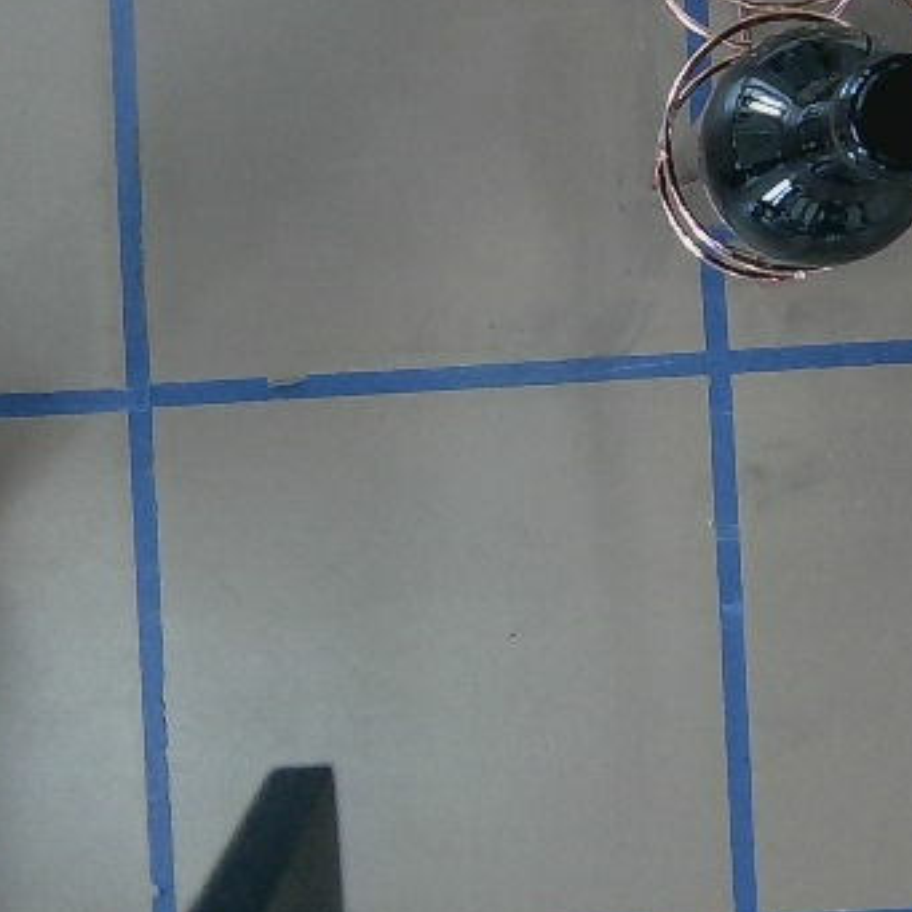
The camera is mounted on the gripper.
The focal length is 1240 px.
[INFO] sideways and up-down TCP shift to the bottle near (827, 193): 1.8 inches to the right; 2.9 inches up
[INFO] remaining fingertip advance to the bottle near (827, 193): 7.5 inches
